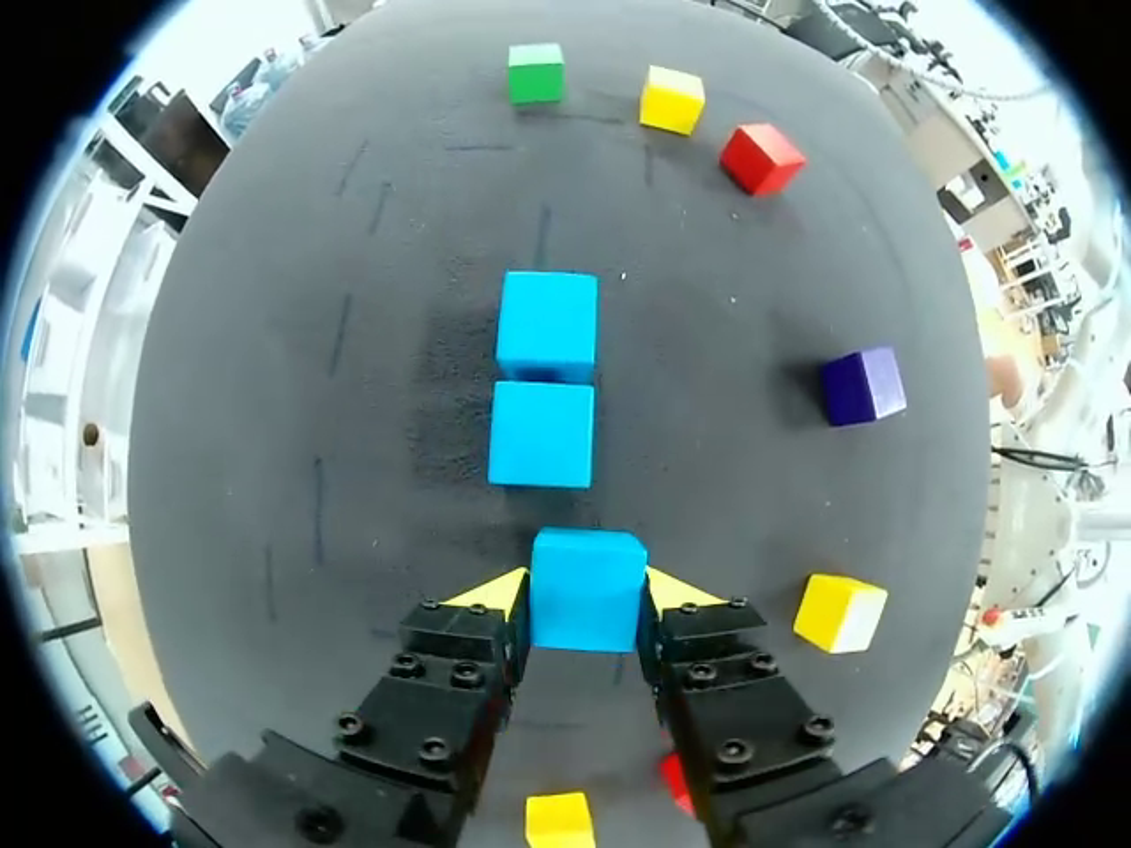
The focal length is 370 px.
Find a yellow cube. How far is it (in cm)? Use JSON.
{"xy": [838, 617], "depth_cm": 11.5}
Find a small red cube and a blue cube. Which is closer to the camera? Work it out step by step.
Small red cube: at (760, 159), depth: about 13.3 cm
Blue cube: at (548, 313), depth: about 11.1 cm
Depths: 11.1 < 13.3
Closer to the camera: blue cube
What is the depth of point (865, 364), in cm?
12.1
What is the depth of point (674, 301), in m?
0.146
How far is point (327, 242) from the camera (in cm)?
13.4
